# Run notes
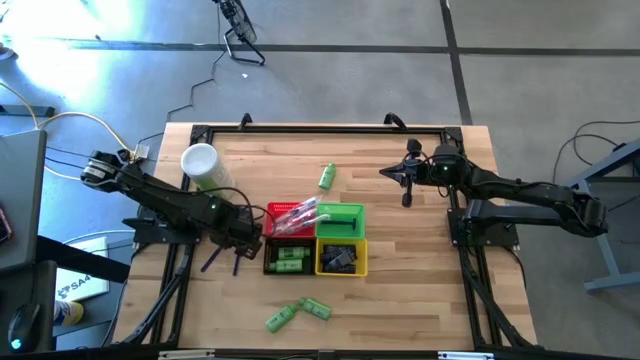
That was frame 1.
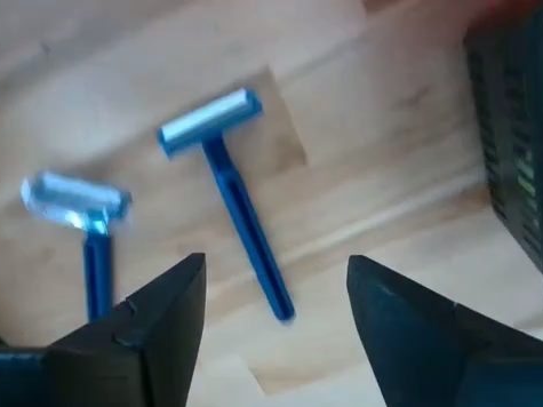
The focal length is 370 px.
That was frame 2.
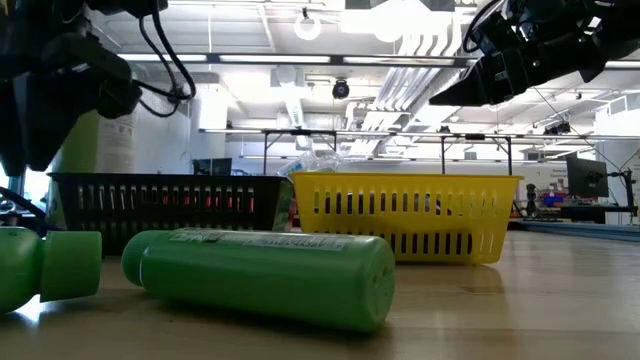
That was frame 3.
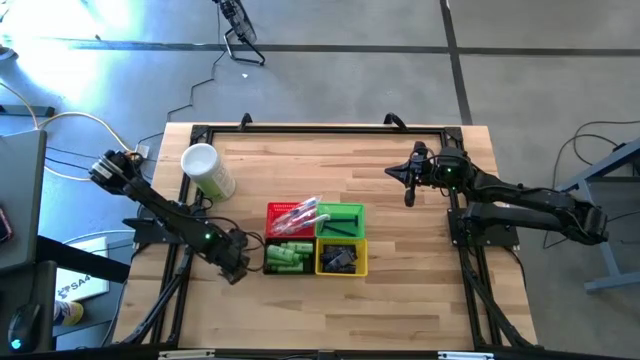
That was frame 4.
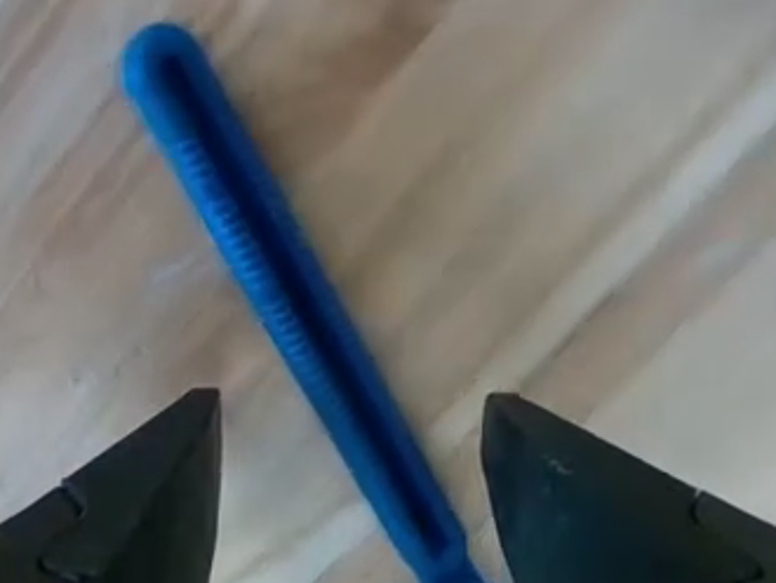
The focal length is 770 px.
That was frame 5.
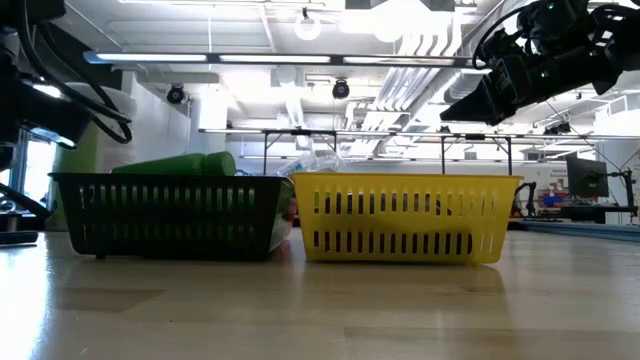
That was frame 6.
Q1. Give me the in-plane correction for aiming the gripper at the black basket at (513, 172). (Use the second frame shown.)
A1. 9.5 cm right and 2.1 cm up

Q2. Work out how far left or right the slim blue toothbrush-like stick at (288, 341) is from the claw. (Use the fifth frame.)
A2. 0.9 cm left

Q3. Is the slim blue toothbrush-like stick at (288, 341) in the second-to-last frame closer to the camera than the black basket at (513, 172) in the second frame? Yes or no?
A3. yes

